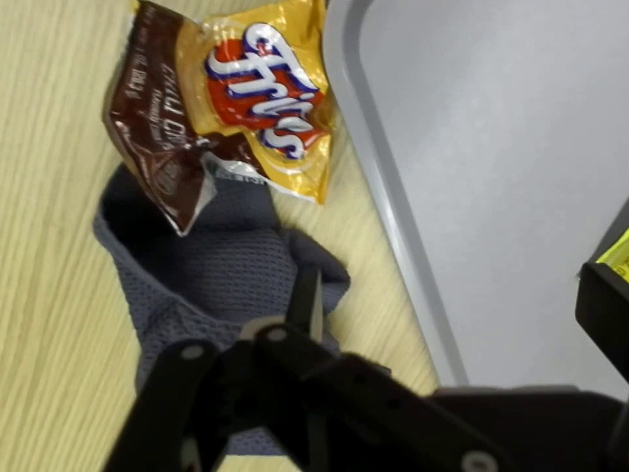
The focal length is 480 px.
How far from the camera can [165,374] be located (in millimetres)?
104

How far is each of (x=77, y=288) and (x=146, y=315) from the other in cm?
5.9

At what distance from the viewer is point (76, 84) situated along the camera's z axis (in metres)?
0.29

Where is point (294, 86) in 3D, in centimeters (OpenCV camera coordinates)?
(-1.1, -8.3, 26.8)

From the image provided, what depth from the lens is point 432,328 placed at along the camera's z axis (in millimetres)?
325

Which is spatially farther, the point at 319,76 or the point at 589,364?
the point at 589,364

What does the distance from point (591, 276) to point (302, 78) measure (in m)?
0.18

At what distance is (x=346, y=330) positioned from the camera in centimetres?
34.5

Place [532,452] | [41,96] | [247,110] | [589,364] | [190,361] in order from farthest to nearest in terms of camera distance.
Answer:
[589,364] → [41,96] → [247,110] → [190,361] → [532,452]

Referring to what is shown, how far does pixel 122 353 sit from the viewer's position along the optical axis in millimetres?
357

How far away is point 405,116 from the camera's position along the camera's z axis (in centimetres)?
29.0

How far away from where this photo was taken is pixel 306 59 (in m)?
0.27

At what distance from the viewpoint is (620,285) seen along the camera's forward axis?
133mm

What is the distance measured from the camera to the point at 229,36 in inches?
10.15

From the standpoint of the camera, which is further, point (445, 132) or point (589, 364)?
point (589, 364)

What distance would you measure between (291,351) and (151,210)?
206 millimetres

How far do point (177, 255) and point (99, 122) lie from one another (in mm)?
93

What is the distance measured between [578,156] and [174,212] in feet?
0.80

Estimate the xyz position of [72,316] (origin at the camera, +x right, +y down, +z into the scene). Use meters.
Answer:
(-0.166, 0.056, 0.349)

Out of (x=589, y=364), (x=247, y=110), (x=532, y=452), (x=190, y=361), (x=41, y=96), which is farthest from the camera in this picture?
(x=589, y=364)

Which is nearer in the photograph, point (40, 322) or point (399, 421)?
point (399, 421)

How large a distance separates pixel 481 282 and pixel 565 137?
0.11 m

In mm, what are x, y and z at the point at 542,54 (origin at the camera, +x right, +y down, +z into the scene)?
(134, -107, 272)
